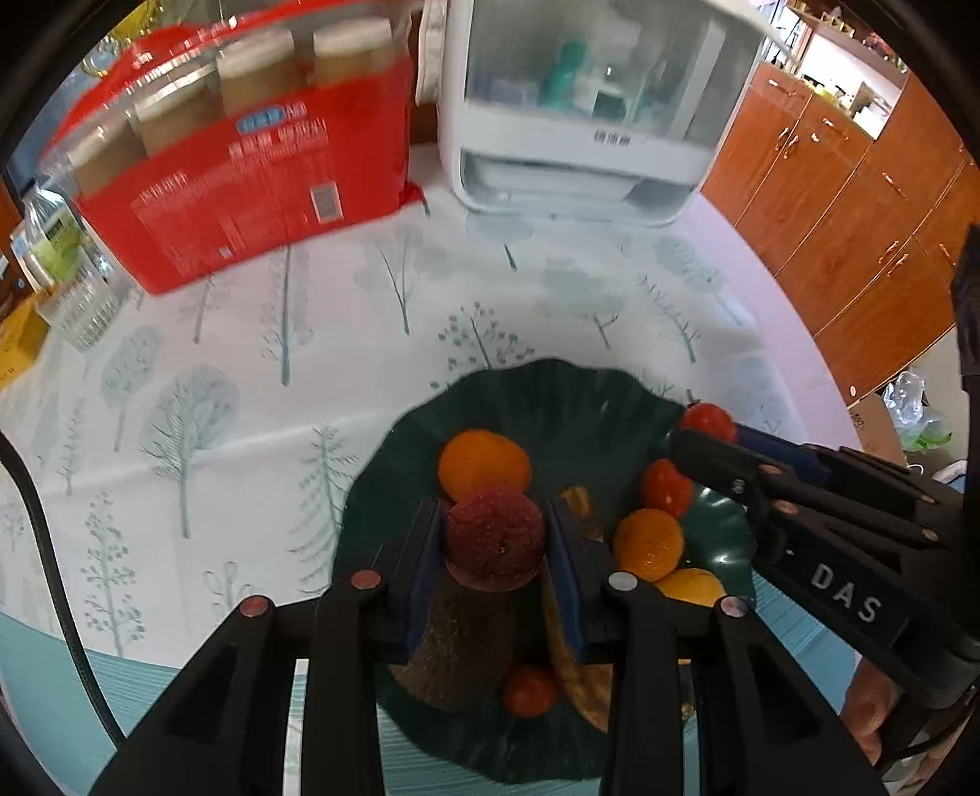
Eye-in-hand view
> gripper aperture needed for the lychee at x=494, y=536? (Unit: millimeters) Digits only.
28
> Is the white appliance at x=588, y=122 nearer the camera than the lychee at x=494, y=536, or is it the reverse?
lychee
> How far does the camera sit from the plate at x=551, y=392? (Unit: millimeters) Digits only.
218
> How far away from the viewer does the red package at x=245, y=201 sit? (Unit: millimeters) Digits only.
213
